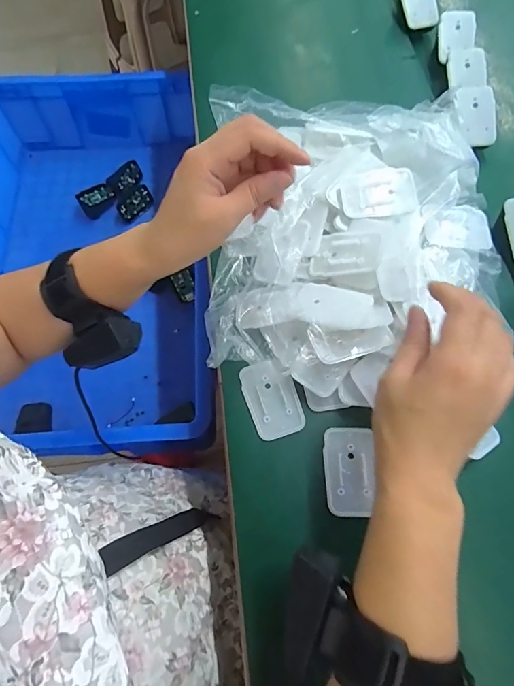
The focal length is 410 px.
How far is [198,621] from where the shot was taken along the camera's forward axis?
13.49 inches

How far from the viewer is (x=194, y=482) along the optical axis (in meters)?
0.480

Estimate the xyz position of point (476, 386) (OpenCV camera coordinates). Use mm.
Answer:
(129, 25, 240)

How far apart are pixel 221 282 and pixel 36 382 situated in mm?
376

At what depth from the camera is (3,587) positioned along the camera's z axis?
0.204m

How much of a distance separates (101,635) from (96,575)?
0.102ft

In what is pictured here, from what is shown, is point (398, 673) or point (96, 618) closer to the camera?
point (398, 673)

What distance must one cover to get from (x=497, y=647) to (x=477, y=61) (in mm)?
582

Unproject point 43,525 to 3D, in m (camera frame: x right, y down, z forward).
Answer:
(-0.119, 0.102, 0.229)

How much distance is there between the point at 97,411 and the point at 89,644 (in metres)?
0.417

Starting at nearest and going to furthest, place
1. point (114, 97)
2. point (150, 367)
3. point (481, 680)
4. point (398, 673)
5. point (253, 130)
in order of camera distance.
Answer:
point (398, 673)
point (253, 130)
point (481, 680)
point (150, 367)
point (114, 97)

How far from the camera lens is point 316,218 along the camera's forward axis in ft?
1.289

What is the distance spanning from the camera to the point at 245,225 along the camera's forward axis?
41.6 cm

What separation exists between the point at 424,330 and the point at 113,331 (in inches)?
9.07

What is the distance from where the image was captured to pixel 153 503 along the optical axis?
41.5 centimetres

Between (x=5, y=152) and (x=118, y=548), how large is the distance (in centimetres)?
71.8

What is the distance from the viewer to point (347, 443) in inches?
13.78

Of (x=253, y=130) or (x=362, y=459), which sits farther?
(x=362, y=459)

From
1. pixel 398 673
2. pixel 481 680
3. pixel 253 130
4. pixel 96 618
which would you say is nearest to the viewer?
pixel 398 673

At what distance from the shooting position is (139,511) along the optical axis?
1.295 ft

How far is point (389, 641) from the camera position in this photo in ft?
0.686

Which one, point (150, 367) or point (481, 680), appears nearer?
point (481, 680)

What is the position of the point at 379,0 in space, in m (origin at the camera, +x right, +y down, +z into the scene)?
(0.172, -0.479, 0.571)
